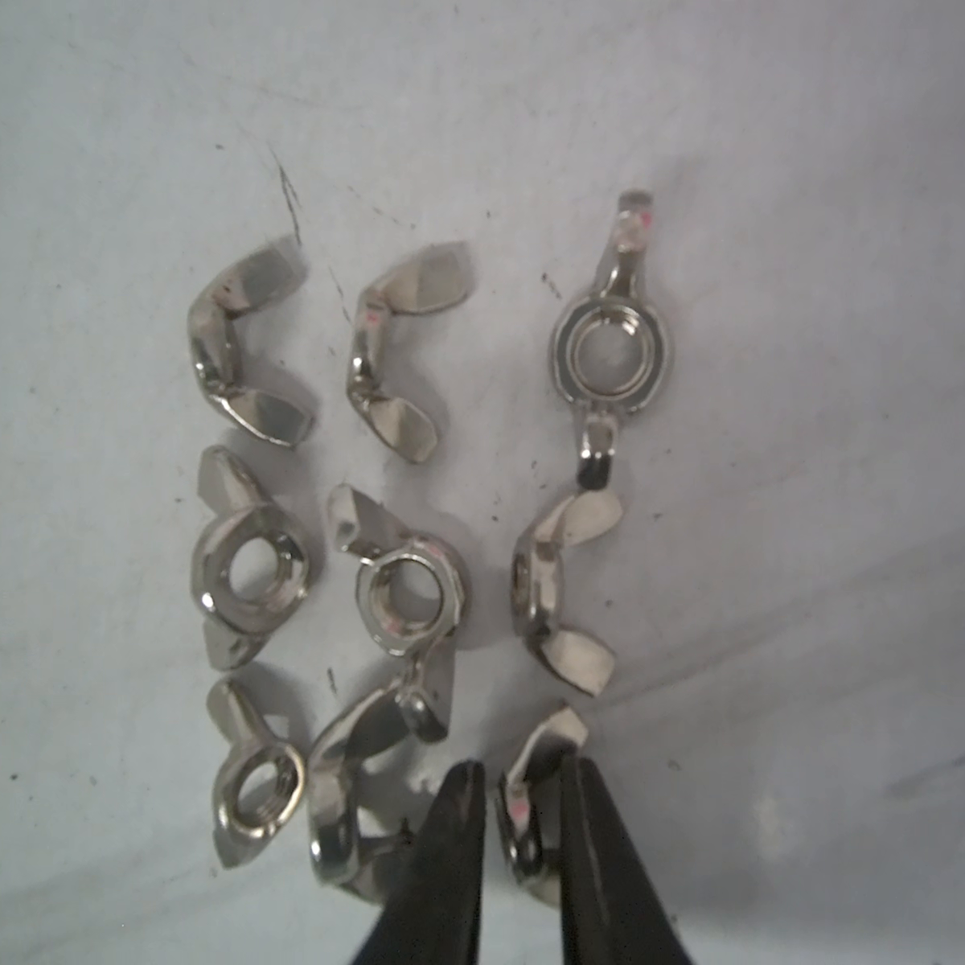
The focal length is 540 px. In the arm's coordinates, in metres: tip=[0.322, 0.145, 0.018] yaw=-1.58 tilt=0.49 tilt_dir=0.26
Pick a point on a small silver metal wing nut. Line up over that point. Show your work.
Small silver metal wing nut: pixel (519, 822)
Going straight down, the gripper lands at: (530, 791)
Gap right in the picture ≈ -0.002 m
Gap up in the picture ≈ -0.003 m
Picture right, in the arm's axes = (cos(yaw), sin(yaw)) = (cos(-1.58), sin(-1.58)) = (-0.009, -1.000)
Picture up, in the arm's axes = (-sin(yaw), cos(yaw)) = (1.000, -0.009)
Move = gap right × picture right + gap up × picture up = -0.002 × (-0.009, -1.000) + (-0.003) × (1.000, -0.009) = (-0.003, 0.002) m
Goal = tip + move = (0.322, 0.145) + (-0.003, 0.002) = (0.319, 0.147) m
Distance to move = √((-0.003)² + 0.002²) = 0.004 m
Already lined up (within 0.02 m)? 0.004 < 0.02, so yes
